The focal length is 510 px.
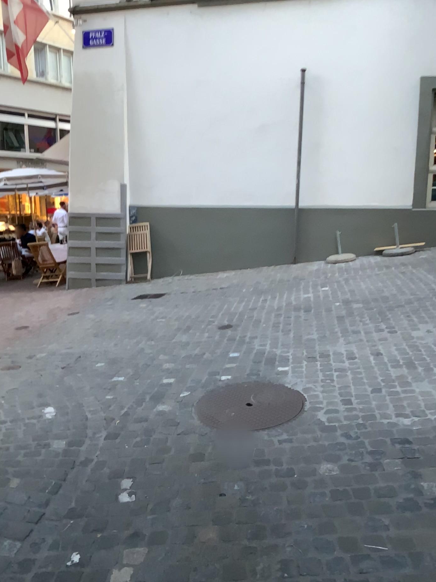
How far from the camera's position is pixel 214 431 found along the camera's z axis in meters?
2.91

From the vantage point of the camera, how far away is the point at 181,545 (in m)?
2.00

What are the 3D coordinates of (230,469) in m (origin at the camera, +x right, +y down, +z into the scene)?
(0.06, 0.87, 2.49)

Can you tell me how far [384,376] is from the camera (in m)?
3.38

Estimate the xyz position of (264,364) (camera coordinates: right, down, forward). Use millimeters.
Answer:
(352, 565, 3879)

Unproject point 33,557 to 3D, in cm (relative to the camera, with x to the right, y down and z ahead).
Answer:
(-73, 105, 202)

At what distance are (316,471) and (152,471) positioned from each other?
0.80 metres

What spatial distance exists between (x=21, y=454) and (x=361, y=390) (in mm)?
2030

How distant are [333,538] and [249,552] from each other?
1.06 feet

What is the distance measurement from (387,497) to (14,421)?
7.17 ft

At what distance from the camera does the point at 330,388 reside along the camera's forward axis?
10.8 ft

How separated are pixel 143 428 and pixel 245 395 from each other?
2.39 ft

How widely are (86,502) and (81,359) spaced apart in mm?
2192

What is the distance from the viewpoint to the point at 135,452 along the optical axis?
2730 millimetres

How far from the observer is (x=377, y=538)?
1940mm

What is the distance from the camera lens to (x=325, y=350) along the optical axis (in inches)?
158

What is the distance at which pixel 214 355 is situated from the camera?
4.23 meters

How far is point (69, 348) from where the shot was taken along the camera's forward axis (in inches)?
190
